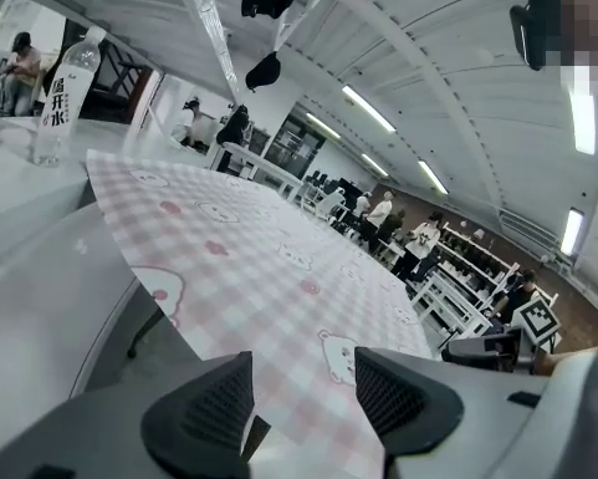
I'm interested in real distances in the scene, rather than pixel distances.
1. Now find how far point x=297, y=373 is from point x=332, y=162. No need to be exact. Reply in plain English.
Around 492 cm.
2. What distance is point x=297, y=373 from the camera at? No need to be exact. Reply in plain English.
I'd estimate 14 cm.
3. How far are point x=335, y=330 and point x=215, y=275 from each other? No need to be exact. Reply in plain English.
Best guess: 16 cm.
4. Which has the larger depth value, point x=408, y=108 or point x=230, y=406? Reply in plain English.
Point x=408, y=108 is farther.
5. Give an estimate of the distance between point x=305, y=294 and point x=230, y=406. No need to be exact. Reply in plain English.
21 cm or so.
